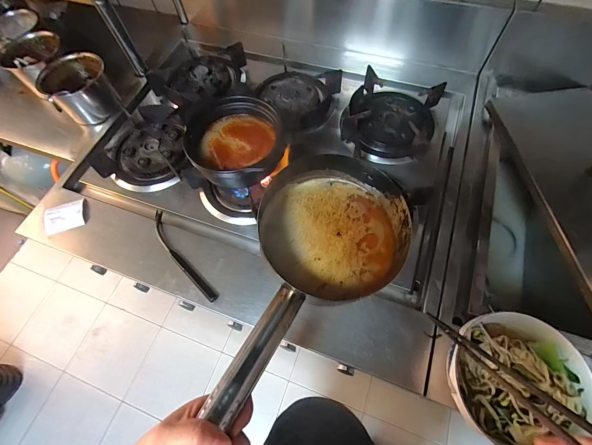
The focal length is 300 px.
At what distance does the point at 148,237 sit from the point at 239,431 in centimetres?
45.5

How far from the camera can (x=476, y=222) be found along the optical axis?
58.6cm

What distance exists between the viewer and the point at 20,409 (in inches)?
46.81

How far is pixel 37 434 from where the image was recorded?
45.99 inches

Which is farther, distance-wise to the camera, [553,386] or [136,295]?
[136,295]

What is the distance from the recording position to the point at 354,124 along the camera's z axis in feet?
2.173

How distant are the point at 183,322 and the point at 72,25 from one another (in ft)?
4.053

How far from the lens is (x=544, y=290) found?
0.692m

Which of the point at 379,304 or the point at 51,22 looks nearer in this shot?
the point at 379,304

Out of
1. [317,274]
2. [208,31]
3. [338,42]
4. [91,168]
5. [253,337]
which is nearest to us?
[253,337]

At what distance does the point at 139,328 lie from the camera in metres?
1.344

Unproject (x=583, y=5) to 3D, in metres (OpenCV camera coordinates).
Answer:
(0.592, -0.446, 0.615)

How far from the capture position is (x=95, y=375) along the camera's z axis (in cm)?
127.0

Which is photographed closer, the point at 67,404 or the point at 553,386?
the point at 553,386

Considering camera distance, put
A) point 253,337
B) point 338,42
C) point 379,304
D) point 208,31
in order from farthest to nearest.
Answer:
point 208,31 > point 338,42 > point 379,304 > point 253,337

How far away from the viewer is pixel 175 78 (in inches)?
31.70

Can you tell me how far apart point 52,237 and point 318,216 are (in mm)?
595

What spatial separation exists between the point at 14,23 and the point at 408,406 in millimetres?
1849

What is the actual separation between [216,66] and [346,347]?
753mm

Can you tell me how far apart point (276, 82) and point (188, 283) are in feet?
1.772

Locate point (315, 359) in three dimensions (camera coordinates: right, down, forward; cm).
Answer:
(7.9, 54.9, 120.1)

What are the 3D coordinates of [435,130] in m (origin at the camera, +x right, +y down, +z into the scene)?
(0.323, -0.213, 0.693)

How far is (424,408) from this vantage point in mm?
1120
